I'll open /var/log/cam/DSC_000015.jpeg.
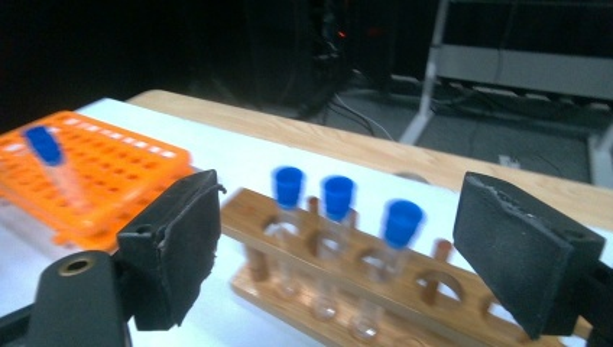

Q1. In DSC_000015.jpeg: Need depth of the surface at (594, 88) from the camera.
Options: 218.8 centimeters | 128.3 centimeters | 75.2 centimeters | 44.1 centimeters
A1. 128.3 centimeters

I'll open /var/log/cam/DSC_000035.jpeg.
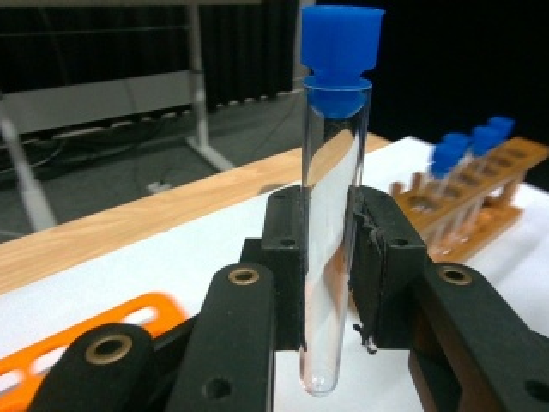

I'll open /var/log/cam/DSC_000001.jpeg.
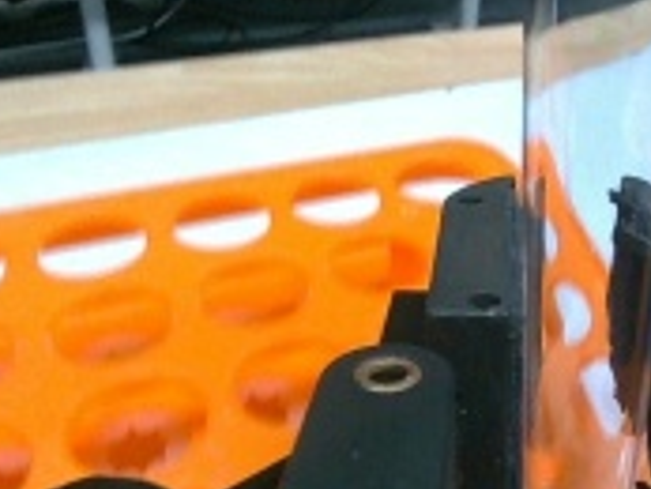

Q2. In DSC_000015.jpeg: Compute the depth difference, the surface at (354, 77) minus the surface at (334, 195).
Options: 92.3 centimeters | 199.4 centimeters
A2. 199.4 centimeters

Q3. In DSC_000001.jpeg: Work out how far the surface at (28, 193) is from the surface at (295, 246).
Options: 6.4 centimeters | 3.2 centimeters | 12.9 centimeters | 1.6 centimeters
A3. 12.9 centimeters

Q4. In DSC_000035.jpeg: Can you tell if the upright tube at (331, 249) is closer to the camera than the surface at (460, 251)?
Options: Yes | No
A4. Yes

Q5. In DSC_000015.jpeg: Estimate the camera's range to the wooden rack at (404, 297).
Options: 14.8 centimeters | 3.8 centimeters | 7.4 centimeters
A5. 14.8 centimeters

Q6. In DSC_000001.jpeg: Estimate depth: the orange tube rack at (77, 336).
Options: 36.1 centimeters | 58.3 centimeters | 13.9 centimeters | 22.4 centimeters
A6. 13.9 centimeters

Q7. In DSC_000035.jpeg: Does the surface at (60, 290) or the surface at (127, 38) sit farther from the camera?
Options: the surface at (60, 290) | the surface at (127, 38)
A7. the surface at (127, 38)

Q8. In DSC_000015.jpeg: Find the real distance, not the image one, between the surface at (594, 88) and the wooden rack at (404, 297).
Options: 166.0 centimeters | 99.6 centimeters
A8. 166.0 centimeters

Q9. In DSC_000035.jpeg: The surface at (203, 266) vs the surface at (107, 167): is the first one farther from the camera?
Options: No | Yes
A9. No

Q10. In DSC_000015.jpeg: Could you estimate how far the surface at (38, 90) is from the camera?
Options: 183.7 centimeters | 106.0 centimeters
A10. 106.0 centimeters

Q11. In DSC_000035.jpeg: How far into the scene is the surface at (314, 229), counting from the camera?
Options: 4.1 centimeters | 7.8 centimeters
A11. 7.8 centimeters

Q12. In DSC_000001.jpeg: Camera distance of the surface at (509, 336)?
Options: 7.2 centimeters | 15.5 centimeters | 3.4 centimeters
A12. 7.2 centimeters

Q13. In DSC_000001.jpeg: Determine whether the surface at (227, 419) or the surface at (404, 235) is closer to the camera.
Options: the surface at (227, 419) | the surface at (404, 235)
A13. the surface at (227, 419)

